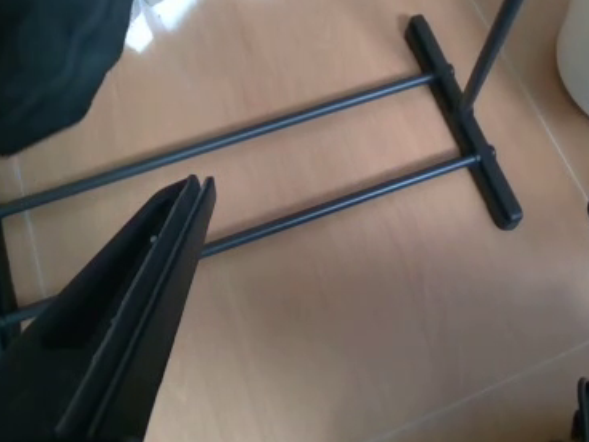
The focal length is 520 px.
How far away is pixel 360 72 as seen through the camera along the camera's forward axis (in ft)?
3.031

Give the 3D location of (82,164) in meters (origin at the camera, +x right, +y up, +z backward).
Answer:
(-0.342, 0.093, -0.902)

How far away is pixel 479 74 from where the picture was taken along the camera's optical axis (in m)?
0.735

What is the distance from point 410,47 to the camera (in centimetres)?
93.3

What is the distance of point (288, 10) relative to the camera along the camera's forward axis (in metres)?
0.978

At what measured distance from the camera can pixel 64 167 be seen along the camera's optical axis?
90.3cm

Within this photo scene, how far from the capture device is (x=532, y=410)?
724 millimetres

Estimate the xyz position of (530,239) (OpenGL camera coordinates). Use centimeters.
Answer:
(38.0, -3.0, -80.5)

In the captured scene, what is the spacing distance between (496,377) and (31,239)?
738 mm

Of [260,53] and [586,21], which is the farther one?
[260,53]

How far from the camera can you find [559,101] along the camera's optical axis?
87.9 centimetres

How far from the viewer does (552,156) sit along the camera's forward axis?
33.38 inches

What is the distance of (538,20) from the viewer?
0.936 m

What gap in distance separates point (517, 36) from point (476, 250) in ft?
1.413

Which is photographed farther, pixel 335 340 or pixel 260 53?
pixel 260 53

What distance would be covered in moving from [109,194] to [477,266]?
0.597 m

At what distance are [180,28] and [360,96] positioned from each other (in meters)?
0.362

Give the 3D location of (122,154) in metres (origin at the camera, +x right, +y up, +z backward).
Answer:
(-0.279, 0.110, -0.903)

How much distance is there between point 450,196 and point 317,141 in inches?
9.44

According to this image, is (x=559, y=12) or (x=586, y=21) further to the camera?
(x=559, y=12)

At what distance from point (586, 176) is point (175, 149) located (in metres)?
0.691
